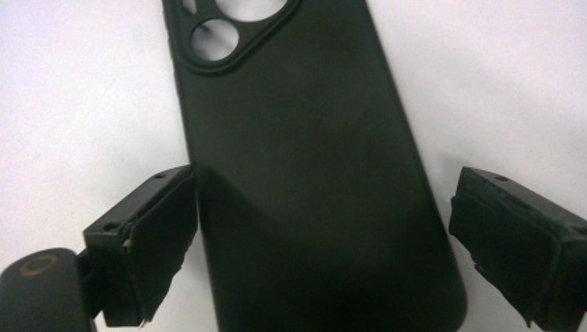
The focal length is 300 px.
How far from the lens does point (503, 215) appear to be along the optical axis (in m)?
0.066

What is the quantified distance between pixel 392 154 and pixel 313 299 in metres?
0.047

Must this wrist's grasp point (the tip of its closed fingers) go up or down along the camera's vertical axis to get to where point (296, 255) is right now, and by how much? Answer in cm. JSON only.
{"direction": "down", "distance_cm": 1.9}

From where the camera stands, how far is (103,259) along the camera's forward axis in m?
0.059

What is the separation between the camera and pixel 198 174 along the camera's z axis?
92 mm

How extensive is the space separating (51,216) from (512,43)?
185mm

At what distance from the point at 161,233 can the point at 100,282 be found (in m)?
0.015

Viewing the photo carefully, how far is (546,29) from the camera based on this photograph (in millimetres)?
117

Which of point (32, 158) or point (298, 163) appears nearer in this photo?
point (298, 163)

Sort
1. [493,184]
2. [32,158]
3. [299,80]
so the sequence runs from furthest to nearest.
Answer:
[32,158]
[299,80]
[493,184]

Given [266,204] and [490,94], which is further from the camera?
[490,94]

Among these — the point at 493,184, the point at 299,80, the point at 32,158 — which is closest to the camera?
the point at 493,184

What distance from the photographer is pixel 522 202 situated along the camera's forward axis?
63 mm

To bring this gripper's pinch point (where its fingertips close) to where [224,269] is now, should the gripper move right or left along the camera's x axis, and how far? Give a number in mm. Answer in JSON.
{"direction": "left", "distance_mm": 28}

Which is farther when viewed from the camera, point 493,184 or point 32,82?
point 32,82

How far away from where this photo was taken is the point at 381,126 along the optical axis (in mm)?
90

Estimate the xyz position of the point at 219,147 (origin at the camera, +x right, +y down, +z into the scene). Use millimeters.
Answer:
(-22, -6, 92)

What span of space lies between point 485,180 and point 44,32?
0.556 feet

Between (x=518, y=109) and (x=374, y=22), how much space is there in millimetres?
63

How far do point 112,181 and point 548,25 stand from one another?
0.177 m

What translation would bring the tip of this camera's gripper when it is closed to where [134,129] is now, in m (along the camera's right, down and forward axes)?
(-0.069, -0.020, 0.002)

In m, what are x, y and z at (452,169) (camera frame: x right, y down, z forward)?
(0.057, 0.001, 0.107)

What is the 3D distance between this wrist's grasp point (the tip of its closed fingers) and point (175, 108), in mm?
61

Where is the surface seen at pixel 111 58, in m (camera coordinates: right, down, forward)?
(-0.073, -0.043, 0.121)

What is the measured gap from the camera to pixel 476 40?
11.7cm

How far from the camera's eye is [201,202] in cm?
9.0

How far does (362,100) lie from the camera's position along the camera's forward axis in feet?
0.299
